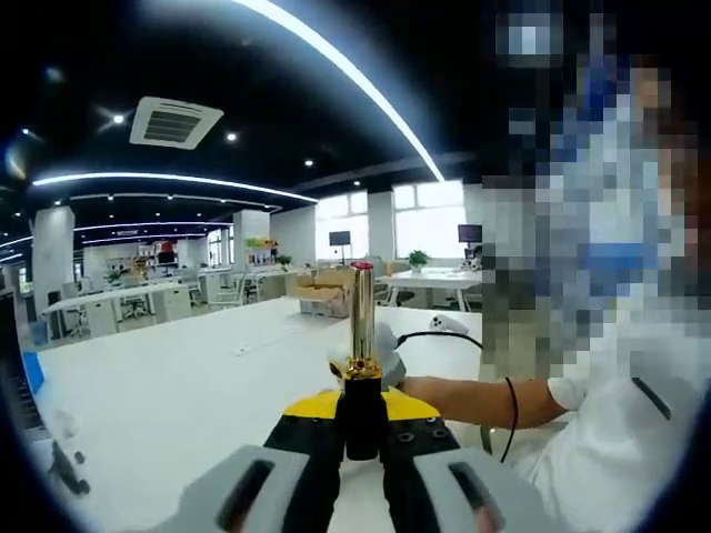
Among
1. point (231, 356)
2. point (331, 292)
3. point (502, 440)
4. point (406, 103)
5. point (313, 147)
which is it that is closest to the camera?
point (502, 440)

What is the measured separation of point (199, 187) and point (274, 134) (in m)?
2.567

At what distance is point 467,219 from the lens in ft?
14.618

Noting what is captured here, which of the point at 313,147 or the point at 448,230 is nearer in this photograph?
the point at 313,147

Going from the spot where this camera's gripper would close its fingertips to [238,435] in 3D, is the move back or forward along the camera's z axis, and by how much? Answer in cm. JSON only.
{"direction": "forward", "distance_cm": 14.5}

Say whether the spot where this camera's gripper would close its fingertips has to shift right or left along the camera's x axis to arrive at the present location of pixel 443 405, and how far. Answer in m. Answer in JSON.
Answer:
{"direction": "right", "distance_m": 0.103}

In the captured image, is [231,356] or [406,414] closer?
[406,414]

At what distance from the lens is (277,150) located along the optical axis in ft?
11.022

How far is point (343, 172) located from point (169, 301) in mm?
4163

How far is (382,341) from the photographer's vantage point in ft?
0.783

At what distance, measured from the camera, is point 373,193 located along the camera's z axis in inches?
209.59

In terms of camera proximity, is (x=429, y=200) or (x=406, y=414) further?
(x=429, y=200)

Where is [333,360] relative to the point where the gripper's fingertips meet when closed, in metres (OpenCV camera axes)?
(-0.026, 0.036, 0.116)

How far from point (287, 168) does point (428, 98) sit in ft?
9.987

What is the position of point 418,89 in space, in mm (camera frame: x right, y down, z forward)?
(678, -2238, 2003)

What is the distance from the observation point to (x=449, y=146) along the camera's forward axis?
3398mm

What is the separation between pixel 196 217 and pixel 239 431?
7.346 m

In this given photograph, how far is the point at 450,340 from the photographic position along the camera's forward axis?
2.177ft

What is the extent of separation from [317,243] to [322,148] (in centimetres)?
283.0

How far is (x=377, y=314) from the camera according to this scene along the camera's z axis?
100.4 centimetres

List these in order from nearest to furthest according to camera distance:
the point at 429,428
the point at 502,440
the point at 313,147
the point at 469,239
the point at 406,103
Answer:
the point at 429,428
the point at 502,440
the point at 406,103
the point at 313,147
the point at 469,239

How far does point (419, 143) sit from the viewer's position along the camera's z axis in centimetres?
286.8

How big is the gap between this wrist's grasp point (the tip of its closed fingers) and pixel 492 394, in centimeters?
21.8

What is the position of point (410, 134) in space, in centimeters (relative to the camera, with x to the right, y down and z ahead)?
(66.1, -192.0, 261.5)

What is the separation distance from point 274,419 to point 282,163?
4.579 meters

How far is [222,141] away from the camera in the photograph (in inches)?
103.96

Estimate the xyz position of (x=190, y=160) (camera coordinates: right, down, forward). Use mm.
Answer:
(-2914, -2055, 2828)
